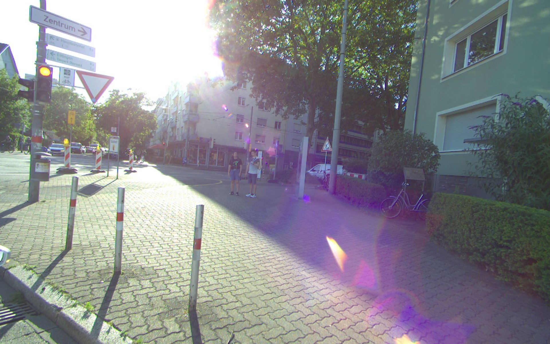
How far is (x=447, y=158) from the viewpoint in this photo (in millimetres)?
10812

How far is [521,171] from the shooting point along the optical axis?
485cm

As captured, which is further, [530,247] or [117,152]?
[117,152]

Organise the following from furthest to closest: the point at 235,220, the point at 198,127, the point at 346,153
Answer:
the point at 346,153 → the point at 198,127 → the point at 235,220

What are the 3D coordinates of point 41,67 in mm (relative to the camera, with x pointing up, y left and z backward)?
(2468, 5366, -6463)

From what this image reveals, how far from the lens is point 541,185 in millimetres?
4588

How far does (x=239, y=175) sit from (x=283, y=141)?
4025 cm

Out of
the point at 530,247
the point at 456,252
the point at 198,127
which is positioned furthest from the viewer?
the point at 198,127

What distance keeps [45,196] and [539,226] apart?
10344mm

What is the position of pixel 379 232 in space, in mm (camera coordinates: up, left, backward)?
(-1200, -2432, -6692)

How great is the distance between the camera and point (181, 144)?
48.0 meters

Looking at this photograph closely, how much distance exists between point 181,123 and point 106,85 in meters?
42.3

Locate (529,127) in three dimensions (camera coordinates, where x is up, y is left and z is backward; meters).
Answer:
(0.82, -4.16, -4.65)

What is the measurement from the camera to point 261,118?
4803cm

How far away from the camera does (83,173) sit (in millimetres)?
14985

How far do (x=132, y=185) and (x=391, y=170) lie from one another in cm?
970

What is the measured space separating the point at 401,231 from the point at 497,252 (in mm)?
2962

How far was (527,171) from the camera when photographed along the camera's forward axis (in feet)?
15.9

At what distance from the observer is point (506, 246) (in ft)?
12.9

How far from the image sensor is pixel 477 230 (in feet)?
14.6

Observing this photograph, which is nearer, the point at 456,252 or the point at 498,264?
the point at 498,264

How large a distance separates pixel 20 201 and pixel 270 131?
43.4 meters

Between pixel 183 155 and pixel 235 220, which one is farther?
pixel 183 155
